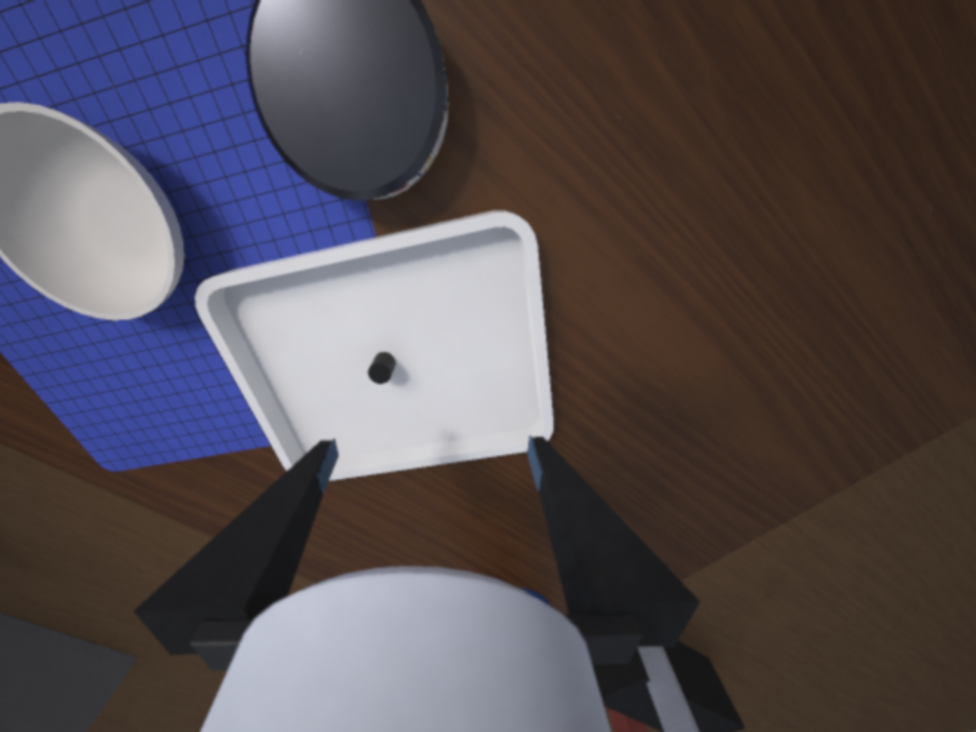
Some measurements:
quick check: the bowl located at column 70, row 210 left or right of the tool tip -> left
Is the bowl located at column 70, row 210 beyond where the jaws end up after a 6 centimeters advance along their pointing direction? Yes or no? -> Yes.
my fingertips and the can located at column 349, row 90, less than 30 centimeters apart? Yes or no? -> Yes.
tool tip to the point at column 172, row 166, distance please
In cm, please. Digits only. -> 20.9
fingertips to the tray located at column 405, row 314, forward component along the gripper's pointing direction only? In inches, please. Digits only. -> 3.9
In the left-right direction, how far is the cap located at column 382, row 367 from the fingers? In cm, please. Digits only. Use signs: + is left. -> 3.5
